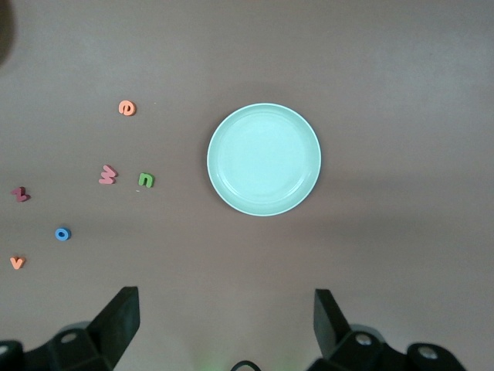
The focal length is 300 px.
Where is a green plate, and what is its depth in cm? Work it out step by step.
Position in the image: (264, 160)
Edges: (207, 159), (320, 159)
Size in the image = 320 - 207 = 113 px
Real size ≈ 19.8 cm
Distance = focal length × real size / size in the image = 300 × 19.8 / 113 = 52.6 cm
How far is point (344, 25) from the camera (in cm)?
49.1
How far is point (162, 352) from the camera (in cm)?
64.6
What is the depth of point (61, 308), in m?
0.617
